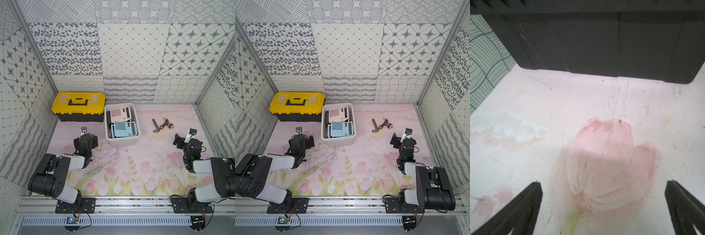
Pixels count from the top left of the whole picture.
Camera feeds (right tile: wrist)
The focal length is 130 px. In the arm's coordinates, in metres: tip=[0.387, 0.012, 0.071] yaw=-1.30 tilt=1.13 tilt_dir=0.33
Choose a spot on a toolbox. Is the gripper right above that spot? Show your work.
Toolbox: at (600, 40)
Going straight down, the gripper lands at: (610, 200)
Error right in the picture ≈ -0.002 m
Error up in the picture ≈ 0.170 m
Picture right, in the arm's axes = (cos(yaw), sin(yaw)) = (cos(-1.30), sin(-1.30)) = (0.267, -0.964)
Picture up, in the arm's axes = (-sin(yaw), cos(yaw)) = (0.964, 0.267)
Move = error right × picture right + error up × picture up = -0.002 × (0.267, -0.964) + 0.170 × (0.964, 0.267) = (0.163, 0.047) m
New position = tip + move = (0.387, 0.012) + (0.163, 0.047) = (0.550, 0.059) m
Distance to move = √(0.163² + 0.047²) = 0.170 m
Lined up (within 0.02 m)? 0.170 ≥ 0.02, so no
